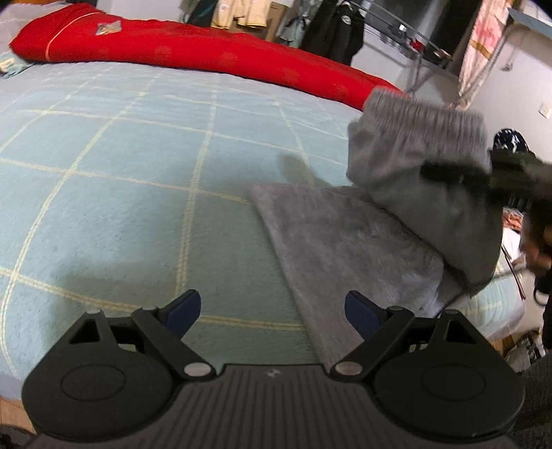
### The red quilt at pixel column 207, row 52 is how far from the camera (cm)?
~57.1 centimetres

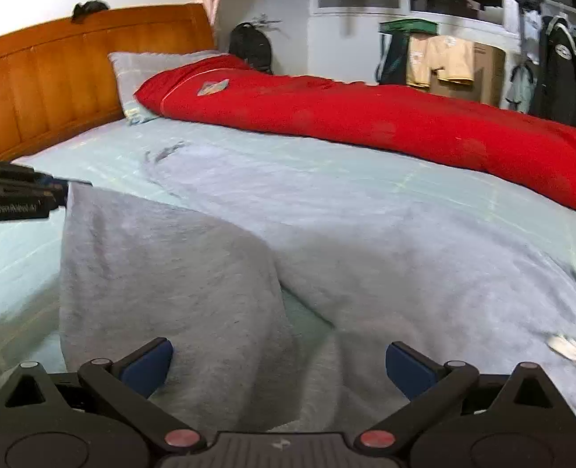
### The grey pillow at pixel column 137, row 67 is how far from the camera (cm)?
~123.1 centimetres

